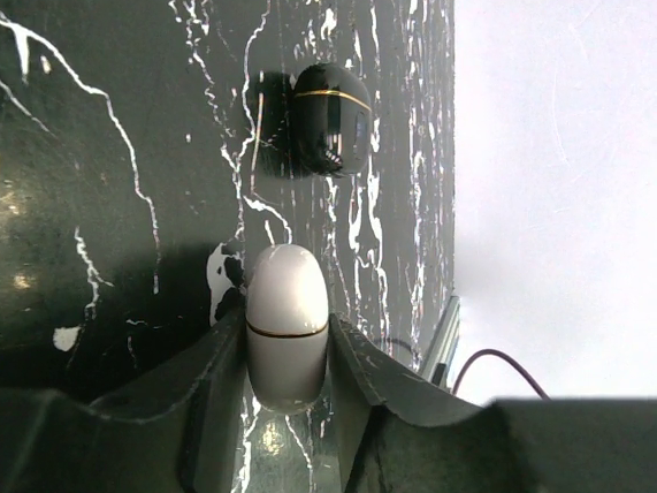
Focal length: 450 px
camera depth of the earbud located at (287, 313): 0.117 m
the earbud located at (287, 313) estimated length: 0.048 m
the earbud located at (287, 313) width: 0.022 m
